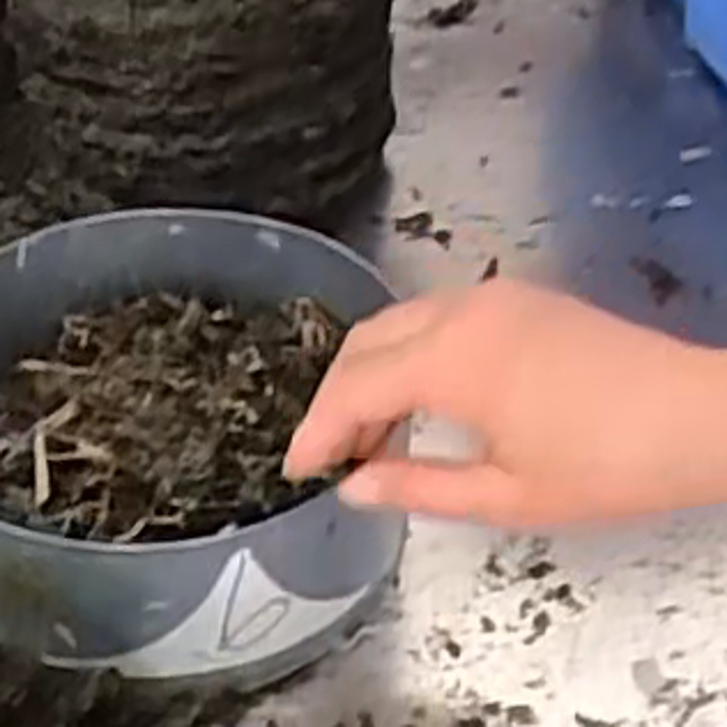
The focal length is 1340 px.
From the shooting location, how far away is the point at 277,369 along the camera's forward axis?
1.841ft

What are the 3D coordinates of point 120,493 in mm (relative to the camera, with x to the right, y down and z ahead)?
(-94, 50, 508)

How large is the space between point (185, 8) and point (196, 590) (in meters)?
0.318

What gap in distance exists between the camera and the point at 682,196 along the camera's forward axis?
0.792 meters

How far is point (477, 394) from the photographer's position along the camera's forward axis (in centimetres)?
40.2

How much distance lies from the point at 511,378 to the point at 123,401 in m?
0.201

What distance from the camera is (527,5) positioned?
104.5cm

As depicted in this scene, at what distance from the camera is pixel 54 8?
2.182 ft

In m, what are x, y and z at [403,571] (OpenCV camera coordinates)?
(0.016, 0.085, 0.542)

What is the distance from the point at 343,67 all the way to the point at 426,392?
0.362 m

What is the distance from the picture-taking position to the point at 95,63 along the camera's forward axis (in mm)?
675

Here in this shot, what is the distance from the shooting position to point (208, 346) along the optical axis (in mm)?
603

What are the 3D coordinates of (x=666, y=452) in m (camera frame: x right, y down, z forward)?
(0.088, 0.027, 0.406)

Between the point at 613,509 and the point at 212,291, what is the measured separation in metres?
0.256

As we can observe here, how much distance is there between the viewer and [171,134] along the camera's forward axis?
27.14 inches

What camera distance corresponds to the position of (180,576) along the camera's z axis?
441 millimetres
